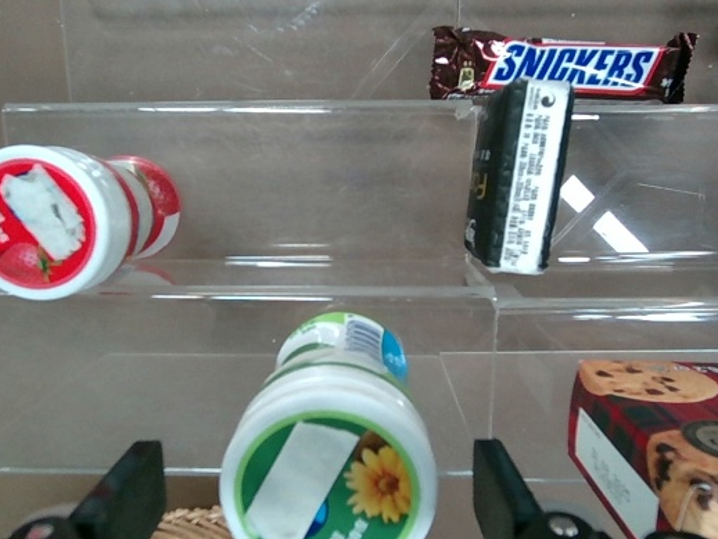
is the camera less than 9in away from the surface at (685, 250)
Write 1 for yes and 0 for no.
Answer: 0
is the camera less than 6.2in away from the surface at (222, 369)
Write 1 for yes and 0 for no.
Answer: 0
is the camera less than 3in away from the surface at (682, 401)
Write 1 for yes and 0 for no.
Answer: 0
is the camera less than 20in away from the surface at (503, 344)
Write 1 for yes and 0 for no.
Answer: 1
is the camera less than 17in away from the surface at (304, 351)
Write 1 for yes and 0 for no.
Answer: 1
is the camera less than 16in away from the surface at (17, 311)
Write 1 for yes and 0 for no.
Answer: 1
